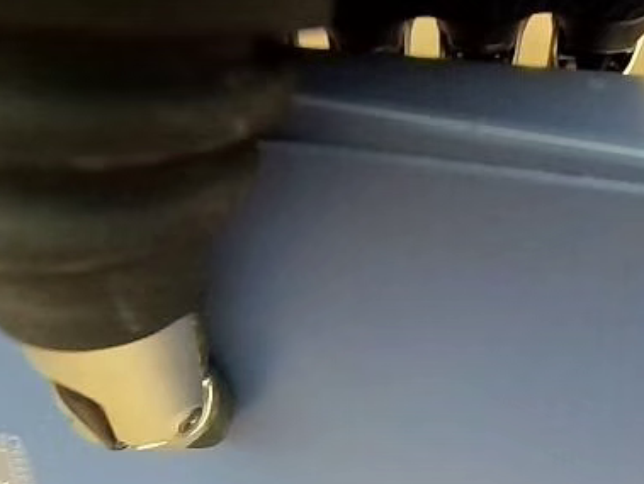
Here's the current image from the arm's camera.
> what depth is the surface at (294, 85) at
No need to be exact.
9 cm
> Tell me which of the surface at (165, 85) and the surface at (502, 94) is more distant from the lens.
The surface at (502, 94)
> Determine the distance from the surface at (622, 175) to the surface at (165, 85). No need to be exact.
7 cm
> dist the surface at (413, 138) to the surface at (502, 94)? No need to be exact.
2 cm
